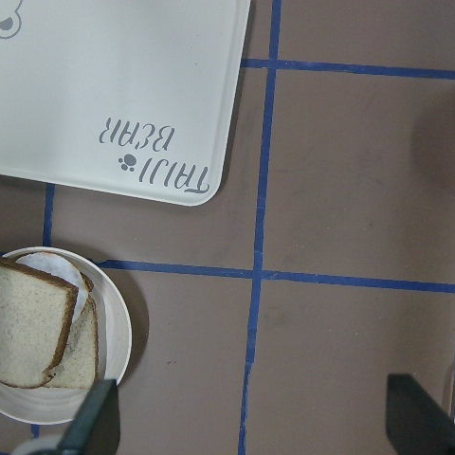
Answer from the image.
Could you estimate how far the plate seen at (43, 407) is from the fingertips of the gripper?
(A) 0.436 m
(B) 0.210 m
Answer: A
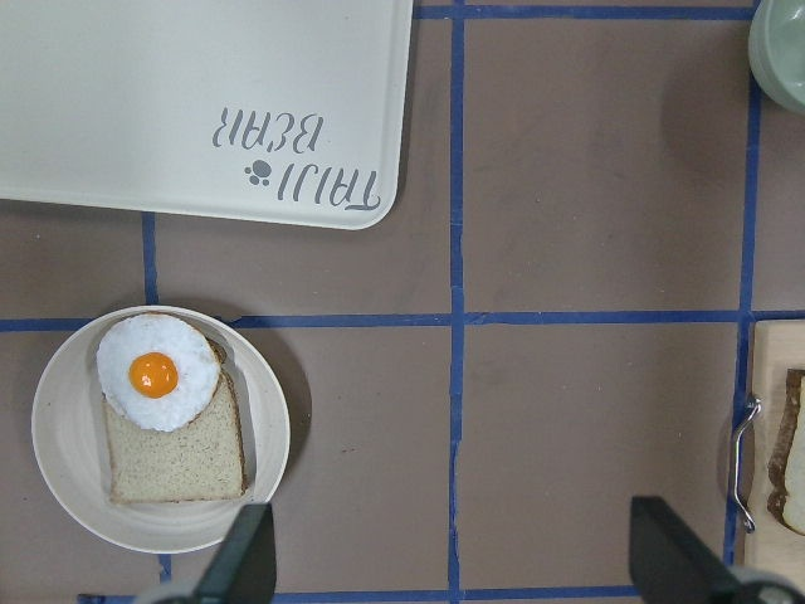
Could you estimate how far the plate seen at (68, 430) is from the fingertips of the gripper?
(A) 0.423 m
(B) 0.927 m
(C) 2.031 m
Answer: A
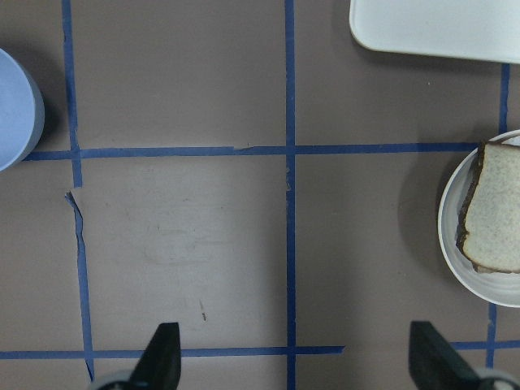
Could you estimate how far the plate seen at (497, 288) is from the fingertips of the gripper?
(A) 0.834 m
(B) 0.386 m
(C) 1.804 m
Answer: B
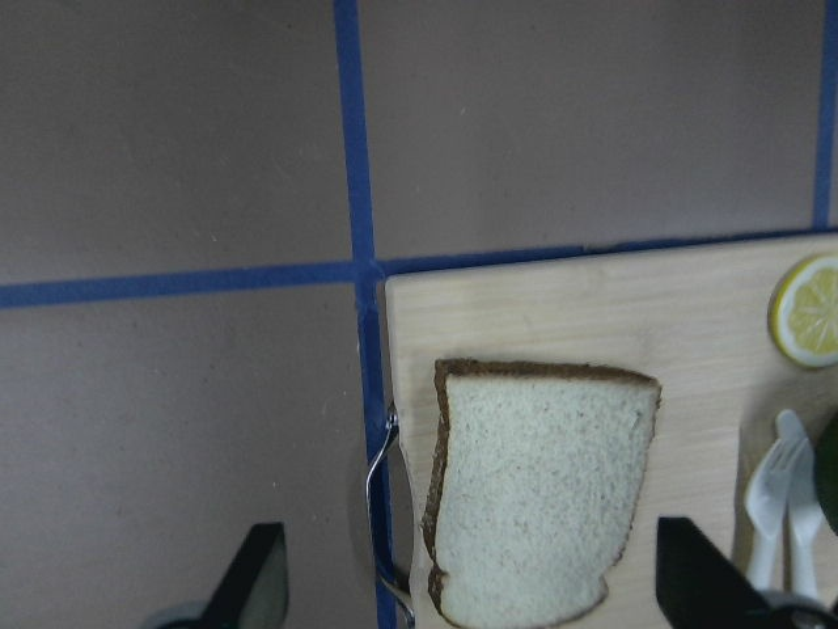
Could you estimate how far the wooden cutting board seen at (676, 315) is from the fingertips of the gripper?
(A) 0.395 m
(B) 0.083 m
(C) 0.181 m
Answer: C
